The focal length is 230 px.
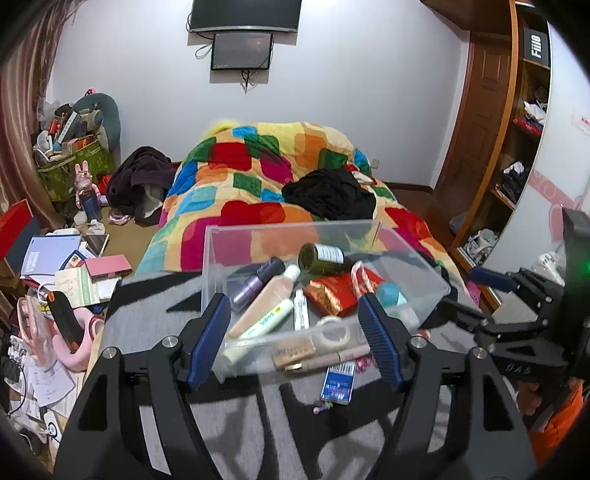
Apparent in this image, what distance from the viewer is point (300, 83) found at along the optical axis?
139.1 cm

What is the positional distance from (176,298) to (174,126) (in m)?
1.622

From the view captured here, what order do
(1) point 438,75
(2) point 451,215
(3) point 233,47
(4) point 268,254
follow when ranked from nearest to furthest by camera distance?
(4) point 268,254, (3) point 233,47, (1) point 438,75, (2) point 451,215

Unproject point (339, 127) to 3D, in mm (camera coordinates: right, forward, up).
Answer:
(367, 1692, 912)

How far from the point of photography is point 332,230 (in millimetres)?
314

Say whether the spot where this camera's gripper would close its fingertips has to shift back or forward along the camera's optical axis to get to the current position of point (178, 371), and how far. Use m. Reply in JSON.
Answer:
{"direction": "back", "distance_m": 0.069}

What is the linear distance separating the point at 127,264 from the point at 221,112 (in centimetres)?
130.7

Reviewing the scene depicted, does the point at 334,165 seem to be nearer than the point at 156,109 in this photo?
Yes

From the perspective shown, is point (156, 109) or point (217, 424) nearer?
point (217, 424)

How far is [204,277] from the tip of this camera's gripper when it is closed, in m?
0.102

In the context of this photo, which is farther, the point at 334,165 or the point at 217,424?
the point at 334,165

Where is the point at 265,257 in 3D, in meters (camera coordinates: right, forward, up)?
(-0.041, 0.306, -0.027)

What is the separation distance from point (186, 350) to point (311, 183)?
2.463 feet

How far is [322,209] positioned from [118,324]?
0.575 meters

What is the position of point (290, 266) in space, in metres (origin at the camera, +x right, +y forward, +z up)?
(-0.007, 0.302, -0.038)

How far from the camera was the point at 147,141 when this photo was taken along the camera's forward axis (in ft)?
4.471

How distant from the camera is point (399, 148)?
1927 millimetres

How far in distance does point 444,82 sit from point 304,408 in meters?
2.574

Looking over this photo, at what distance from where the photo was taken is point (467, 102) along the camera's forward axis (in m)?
1.432

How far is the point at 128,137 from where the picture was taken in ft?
4.176

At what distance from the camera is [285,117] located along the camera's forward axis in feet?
5.107

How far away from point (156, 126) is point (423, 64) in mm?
2305

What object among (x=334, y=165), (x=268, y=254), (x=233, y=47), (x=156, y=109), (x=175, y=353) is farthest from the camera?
(x=156, y=109)

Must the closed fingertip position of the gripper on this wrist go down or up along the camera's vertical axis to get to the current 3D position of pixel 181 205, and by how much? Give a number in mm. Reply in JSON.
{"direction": "up", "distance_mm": 134}

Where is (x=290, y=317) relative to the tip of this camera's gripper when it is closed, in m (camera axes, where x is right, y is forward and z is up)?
(-0.006, 0.122, -0.058)

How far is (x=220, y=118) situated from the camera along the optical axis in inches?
56.74

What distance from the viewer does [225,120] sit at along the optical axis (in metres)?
1.463
